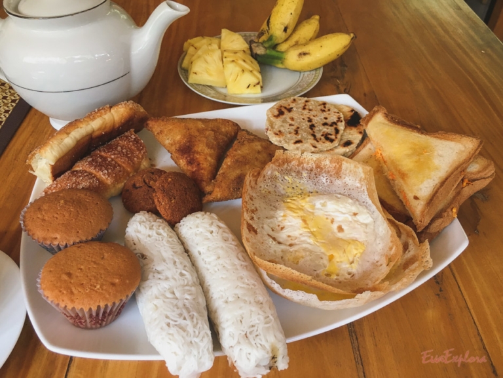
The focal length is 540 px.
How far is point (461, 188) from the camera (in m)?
0.44
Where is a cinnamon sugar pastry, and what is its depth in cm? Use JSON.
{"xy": [84, 138], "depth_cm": 45.9}
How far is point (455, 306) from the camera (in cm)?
40.2
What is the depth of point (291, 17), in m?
0.61
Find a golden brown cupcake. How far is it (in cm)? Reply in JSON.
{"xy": [90, 282], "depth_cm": 35.4}
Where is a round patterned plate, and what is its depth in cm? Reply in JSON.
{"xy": [270, 81], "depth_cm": 59.5}
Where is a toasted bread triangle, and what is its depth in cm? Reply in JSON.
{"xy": [419, 161], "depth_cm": 45.1}
